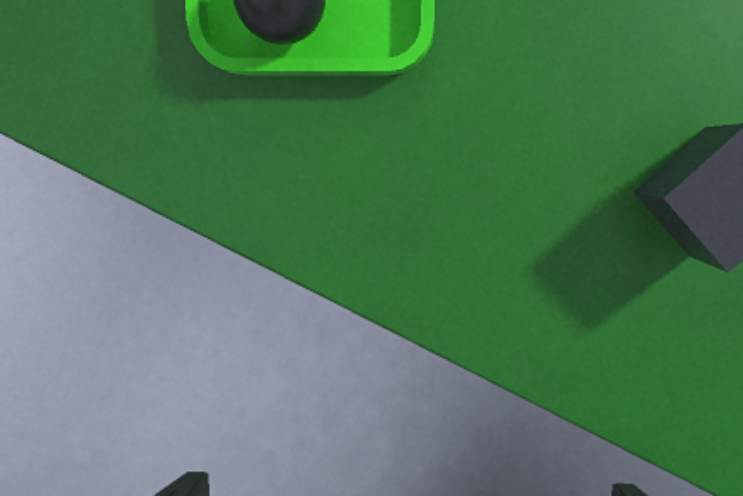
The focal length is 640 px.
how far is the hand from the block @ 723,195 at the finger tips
21.4 centimeters.
